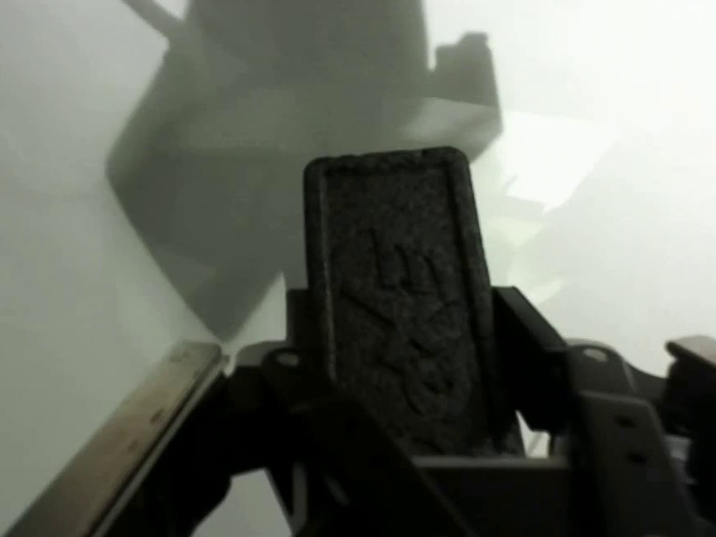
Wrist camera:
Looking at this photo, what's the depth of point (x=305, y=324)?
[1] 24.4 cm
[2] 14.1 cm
2
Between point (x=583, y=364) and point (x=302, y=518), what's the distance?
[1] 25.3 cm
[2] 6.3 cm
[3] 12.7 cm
2
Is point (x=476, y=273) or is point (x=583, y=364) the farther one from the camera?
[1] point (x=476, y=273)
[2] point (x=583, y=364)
1
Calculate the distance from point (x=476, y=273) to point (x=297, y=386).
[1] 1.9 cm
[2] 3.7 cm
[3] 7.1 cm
3
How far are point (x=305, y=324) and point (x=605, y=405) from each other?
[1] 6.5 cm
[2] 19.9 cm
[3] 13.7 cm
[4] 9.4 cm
1
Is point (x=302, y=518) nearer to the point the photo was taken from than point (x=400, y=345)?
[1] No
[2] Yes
2
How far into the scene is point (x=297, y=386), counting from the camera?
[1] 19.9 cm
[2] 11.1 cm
2
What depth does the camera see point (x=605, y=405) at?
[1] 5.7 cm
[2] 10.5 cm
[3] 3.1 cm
2
